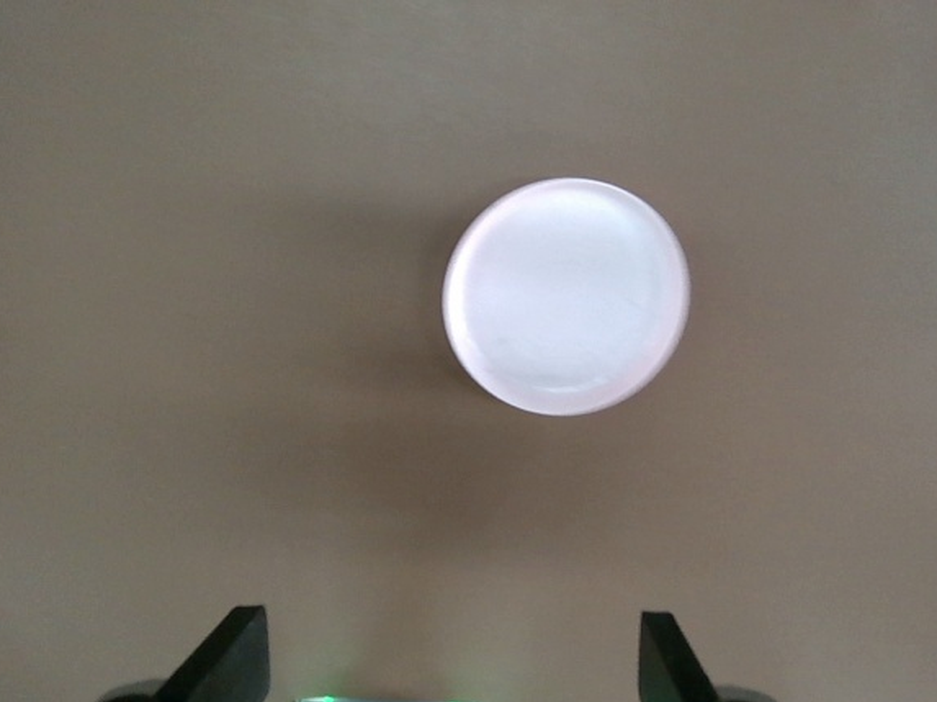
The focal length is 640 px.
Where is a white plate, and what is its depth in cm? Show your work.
Location: (568, 279)
Edges: (443, 297), (687, 297)
Span in the image = 687 - 443 = 244 px
Physical span ≈ 18.8 cm
Depth = focal length × physical span / span in the image = 640 × 18.8 / 244 = 49.3 cm
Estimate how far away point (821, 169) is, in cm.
47.2
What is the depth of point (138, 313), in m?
0.482
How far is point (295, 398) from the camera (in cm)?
51.8
